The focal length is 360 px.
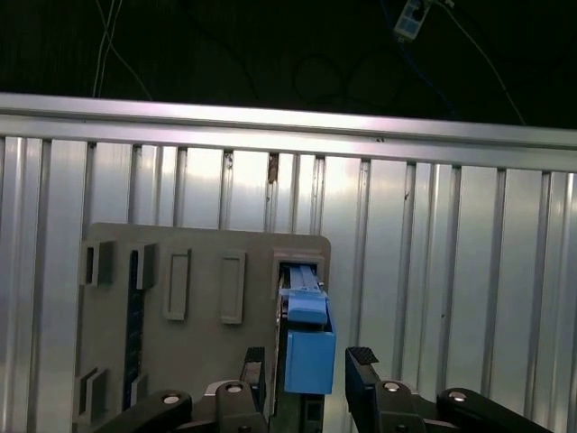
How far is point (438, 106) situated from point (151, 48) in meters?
0.941

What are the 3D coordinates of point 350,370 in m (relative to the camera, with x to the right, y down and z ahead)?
(0.026, 0.060, 0.143)

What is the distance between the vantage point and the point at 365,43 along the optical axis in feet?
3.702

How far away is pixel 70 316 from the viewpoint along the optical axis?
312 mm

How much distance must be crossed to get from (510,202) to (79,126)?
38.4 cm

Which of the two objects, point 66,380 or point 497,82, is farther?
point 497,82

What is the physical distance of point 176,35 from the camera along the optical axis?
3.733 ft

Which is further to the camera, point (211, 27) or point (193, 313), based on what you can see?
point (211, 27)

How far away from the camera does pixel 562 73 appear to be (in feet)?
3.755

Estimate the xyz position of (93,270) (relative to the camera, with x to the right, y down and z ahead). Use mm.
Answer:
(-152, 39, 280)

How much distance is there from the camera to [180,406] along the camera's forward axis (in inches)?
4.02

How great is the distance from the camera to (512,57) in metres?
1.138

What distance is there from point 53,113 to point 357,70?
100.4 centimetres

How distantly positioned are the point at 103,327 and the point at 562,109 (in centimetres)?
142.1

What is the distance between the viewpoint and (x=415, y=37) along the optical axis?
1.128 meters

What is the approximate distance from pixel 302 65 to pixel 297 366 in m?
1.129

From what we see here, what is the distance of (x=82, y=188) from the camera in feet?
1.019

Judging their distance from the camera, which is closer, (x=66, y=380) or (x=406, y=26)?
(x=66, y=380)

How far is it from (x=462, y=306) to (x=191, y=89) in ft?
3.505

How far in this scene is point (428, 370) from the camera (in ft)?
1.028

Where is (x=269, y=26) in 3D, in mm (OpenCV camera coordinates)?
(-55, -617, 1131)
